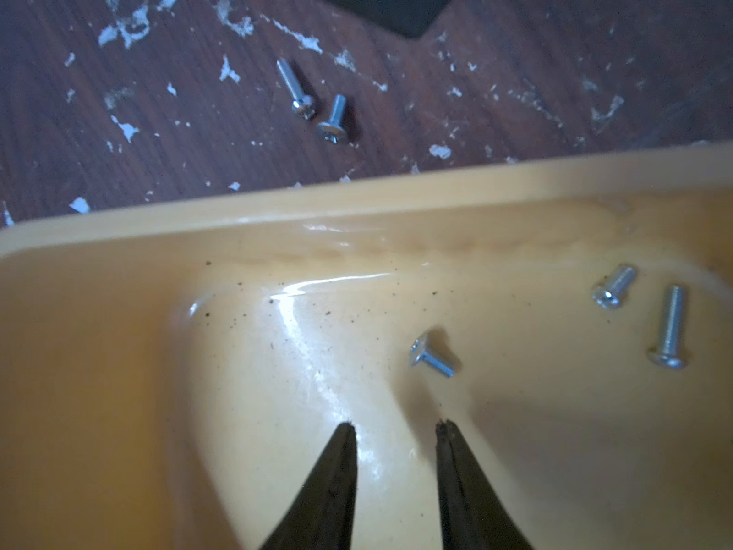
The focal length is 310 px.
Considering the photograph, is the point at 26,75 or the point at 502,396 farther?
the point at 26,75

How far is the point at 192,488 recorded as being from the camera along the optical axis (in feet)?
0.478

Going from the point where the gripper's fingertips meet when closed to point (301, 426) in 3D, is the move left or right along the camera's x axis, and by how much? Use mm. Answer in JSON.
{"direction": "left", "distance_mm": 35}

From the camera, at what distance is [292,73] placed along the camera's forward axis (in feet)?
0.395

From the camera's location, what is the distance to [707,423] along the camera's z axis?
0.090 meters

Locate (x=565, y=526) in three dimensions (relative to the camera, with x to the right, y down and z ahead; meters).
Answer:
(0.069, 0.082, 0.103)

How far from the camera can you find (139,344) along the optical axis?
0.445 ft

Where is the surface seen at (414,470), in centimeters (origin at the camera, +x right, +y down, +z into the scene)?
(1.9, 6.9, 11.7)

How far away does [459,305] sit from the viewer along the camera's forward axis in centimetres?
11.0

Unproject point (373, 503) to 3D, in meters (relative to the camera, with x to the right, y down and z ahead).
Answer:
(0.003, 0.084, 0.123)

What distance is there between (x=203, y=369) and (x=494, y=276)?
0.128 meters

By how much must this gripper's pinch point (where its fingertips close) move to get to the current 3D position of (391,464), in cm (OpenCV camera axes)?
(0.2, 1.9, 2.4)

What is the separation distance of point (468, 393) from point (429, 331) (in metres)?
0.025

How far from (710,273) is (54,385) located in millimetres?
215

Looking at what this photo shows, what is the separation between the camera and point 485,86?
104 mm

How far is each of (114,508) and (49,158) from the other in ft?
0.498

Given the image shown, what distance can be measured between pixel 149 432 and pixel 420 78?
0.570ft

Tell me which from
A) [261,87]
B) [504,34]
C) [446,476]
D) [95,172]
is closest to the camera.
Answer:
[446,476]

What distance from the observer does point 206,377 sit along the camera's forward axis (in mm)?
142

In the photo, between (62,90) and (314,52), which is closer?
(314,52)

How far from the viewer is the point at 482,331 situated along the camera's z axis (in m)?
0.108

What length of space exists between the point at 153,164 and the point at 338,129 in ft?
0.297

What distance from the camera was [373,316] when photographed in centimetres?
11.9

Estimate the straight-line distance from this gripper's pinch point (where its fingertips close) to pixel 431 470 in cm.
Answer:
3.2

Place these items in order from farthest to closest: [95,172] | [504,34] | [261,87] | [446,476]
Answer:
1. [95,172]
2. [261,87]
3. [504,34]
4. [446,476]

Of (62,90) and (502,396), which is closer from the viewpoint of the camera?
(502,396)

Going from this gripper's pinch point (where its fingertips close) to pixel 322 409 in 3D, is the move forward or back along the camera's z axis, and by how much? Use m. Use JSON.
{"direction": "forward", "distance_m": 0.031}
